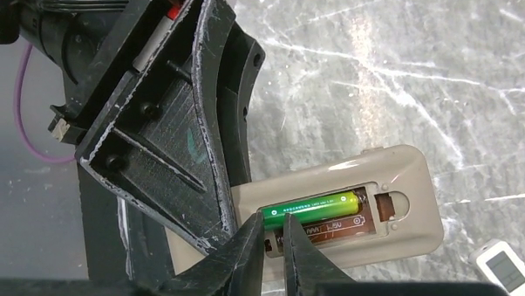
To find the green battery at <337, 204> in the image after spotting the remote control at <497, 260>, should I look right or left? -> Left
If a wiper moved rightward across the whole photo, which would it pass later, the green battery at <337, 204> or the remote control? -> The remote control
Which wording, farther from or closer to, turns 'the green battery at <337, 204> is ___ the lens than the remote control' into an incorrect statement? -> Farther from
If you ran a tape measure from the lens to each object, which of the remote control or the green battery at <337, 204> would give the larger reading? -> The remote control
